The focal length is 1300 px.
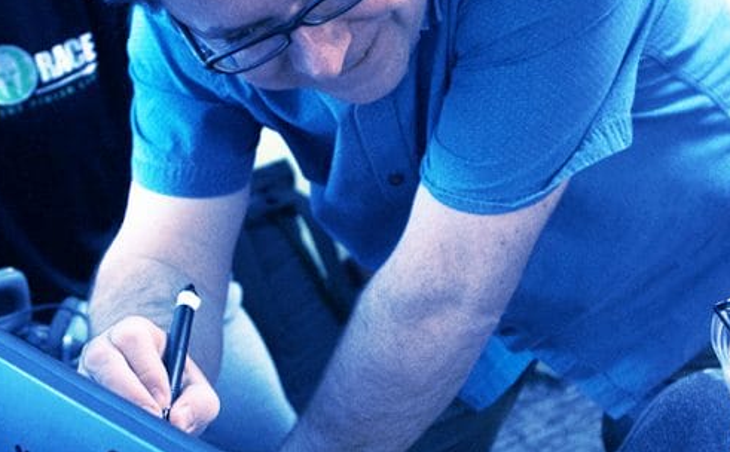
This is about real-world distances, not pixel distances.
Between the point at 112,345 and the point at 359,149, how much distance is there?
0.35m

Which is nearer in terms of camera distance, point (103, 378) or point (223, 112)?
point (103, 378)

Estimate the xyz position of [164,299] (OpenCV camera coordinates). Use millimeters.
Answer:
(-186, 69, 1212)

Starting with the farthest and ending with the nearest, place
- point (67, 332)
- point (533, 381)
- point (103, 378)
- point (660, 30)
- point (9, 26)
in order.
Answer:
point (533, 381) > point (9, 26) > point (67, 332) > point (660, 30) > point (103, 378)

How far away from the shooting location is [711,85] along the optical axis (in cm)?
127

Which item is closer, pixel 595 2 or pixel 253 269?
pixel 595 2

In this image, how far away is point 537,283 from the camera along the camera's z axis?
135 cm

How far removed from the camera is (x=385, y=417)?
109cm

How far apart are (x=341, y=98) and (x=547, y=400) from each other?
69.5 inches

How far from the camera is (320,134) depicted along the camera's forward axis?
1.30 meters

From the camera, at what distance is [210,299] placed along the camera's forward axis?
1300mm

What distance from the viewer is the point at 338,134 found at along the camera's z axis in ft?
4.09

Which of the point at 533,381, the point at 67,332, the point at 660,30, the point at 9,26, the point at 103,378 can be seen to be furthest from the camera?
the point at 533,381

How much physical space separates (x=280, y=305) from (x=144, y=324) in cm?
109

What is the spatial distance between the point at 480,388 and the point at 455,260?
20.4 inches

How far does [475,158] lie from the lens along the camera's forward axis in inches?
40.6

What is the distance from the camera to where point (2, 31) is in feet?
6.17

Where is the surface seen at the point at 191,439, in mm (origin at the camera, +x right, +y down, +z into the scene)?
(-73, 90, 544)

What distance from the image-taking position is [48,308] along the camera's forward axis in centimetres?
162

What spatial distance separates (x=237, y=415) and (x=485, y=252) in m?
0.63

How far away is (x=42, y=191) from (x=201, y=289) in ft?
2.43

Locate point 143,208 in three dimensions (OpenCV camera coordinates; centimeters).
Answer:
(-22, -2, 131)

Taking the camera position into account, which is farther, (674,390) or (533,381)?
(533,381)
